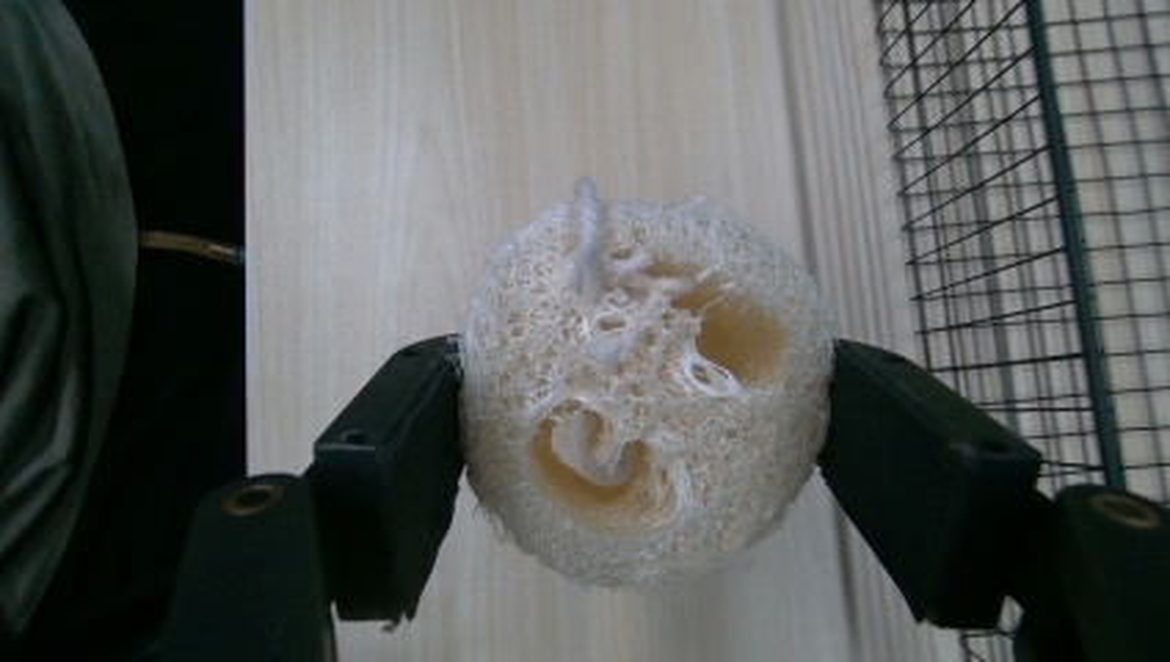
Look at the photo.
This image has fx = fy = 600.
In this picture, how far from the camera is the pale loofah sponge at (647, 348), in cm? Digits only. 8.5
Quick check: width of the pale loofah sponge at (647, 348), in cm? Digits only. 5.6
